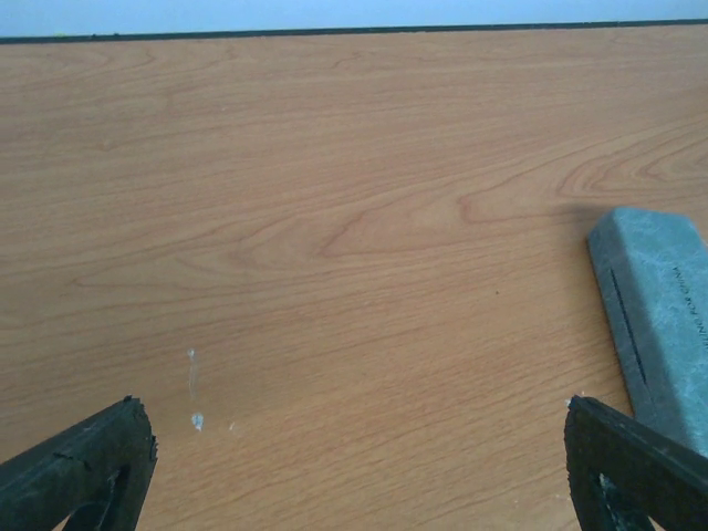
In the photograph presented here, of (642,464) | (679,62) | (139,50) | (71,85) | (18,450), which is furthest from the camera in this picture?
(679,62)

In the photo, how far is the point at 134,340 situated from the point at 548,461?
0.229 metres

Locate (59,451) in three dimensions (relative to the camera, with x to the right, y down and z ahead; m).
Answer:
(-0.046, 0.029, 0.068)

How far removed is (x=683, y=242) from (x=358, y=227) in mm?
216

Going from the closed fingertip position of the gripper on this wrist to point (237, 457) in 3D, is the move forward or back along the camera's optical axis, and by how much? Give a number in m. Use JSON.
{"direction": "forward", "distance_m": 0.109}

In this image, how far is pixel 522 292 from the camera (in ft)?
0.929

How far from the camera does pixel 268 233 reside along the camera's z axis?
0.267 metres

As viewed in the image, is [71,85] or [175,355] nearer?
[175,355]

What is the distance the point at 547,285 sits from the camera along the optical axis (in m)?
0.290

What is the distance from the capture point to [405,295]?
265 mm

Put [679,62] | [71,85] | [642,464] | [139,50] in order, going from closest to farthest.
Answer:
[642,464]
[71,85]
[139,50]
[679,62]

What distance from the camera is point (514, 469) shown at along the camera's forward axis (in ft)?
0.746

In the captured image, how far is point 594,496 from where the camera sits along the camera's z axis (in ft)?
0.271

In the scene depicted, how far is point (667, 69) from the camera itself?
459 millimetres

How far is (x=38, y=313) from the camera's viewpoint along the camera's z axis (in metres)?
0.217

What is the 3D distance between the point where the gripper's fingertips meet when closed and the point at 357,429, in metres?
0.135

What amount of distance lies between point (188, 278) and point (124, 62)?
0.605ft

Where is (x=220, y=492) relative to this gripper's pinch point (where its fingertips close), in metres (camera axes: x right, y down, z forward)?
(-0.061, 0.068, 0.101)

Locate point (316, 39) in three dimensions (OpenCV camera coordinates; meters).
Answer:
(-0.028, -0.193, 0.366)

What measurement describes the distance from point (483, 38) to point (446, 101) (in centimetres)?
11.3

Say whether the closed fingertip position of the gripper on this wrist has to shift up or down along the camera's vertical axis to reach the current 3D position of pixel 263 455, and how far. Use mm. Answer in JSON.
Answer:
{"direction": "down", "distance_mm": 56}

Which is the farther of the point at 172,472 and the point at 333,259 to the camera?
the point at 333,259

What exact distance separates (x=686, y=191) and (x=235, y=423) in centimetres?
40.4

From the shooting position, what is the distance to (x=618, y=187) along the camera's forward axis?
0.353 m

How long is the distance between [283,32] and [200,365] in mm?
295

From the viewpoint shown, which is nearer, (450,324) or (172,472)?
(172,472)

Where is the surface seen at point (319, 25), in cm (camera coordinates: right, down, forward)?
(-2.8, -21.9, 39.0)
